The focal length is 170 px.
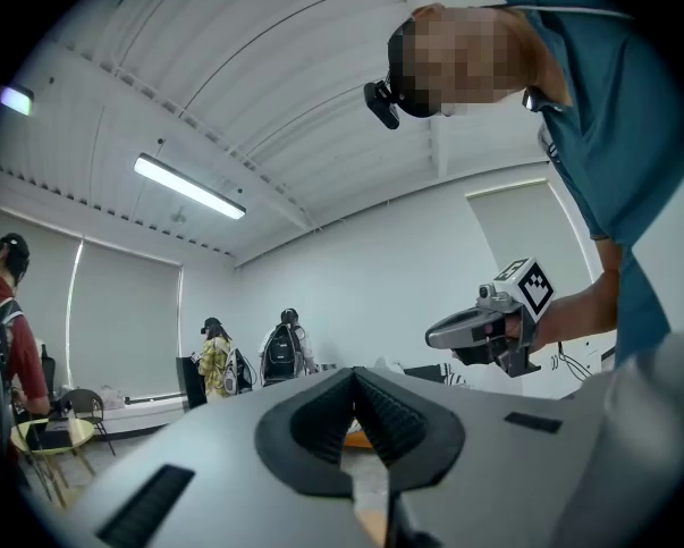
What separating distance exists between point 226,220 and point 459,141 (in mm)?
3079

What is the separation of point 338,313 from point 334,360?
582 mm

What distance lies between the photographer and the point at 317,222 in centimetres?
227.0

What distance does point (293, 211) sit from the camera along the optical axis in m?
2.040

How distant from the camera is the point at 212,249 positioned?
106.26 inches

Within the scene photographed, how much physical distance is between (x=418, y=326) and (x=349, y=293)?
0.863 metres

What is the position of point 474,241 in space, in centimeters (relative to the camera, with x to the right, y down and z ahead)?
(142.5, -36.9, 153.9)

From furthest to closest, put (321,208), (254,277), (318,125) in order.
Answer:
(254,277), (321,208), (318,125)

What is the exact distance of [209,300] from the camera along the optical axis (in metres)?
2.493

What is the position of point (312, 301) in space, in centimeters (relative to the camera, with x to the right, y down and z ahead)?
(-39.4, 36.2, 223.7)

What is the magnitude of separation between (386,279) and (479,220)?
1.307 metres

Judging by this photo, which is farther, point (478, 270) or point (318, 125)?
point (478, 270)

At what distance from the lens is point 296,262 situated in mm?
2484

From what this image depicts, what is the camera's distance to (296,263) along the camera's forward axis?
8.133 ft

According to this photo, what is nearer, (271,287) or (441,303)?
(441,303)

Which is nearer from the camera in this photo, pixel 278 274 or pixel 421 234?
pixel 421 234

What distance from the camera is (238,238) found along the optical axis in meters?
2.682

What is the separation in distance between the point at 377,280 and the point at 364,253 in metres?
0.376

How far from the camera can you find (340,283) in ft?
6.938

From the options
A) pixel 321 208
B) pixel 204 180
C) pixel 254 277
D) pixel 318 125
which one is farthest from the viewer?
pixel 254 277

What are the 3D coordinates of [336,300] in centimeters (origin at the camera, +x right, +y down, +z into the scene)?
(-7.1, 32.4, 209.2)

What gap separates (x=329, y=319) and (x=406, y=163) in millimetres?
2068

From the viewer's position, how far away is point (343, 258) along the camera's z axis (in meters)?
2.173
